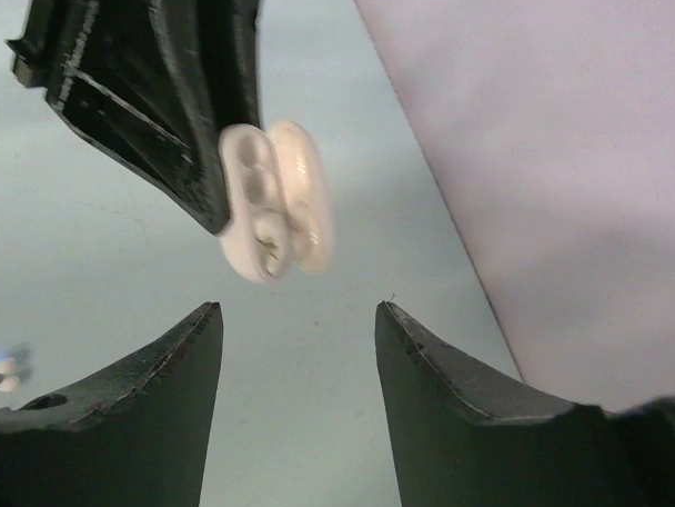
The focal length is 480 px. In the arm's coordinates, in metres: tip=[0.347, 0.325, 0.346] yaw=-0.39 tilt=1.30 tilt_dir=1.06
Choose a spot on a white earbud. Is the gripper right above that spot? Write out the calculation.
White earbud: at (274, 235)
Where the gripper would land: (148, 400)
Offset right in the picture ~ 0.004 m
Offset up in the picture ~ 0.041 m
Picture right, in the arm's axes = (cos(yaw), sin(yaw)) = (cos(-0.39), sin(-0.39)) = (0.925, -0.380)
Picture up, in the arm's axes = (-sin(yaw), cos(yaw)) = (0.380, 0.925)
Move = offset right * picture right + offset up * picture up = 0.004 * (0.925, -0.380) + 0.041 * (0.380, 0.925) = (0.019, 0.036) m
Target = tip + move = (0.347, 0.325) + (0.019, 0.036) = (0.366, 0.361) m
Distance to move = sqrt(0.019**2 + 0.036**2) = 0.041 m
Lined up (within 0.02 m)? 0.041 >= 0.02, so no
